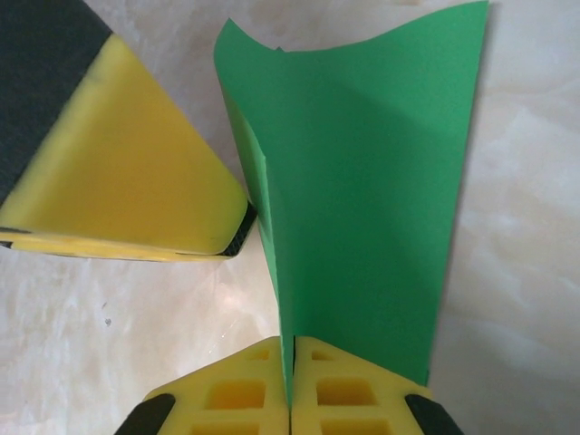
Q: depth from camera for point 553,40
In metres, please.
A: 0.085 m.
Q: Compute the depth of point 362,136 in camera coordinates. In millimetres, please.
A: 108 mm.
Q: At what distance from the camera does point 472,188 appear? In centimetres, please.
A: 8.7 cm.
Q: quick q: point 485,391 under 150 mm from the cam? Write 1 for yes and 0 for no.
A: 1
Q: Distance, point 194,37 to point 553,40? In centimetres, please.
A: 16.7 cm.
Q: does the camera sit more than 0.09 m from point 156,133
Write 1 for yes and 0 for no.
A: 0
